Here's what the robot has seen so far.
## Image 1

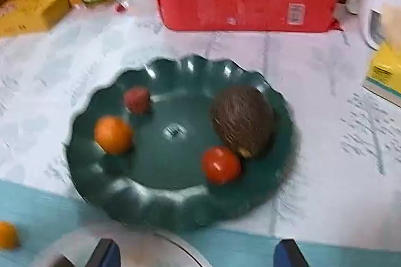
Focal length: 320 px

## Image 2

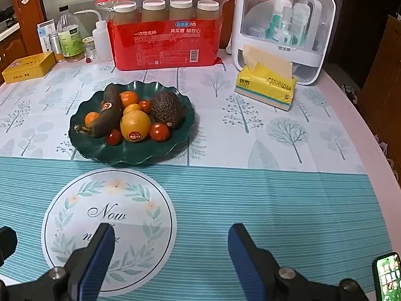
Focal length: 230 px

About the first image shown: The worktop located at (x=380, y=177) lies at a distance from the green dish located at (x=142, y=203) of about 246 millimeters.
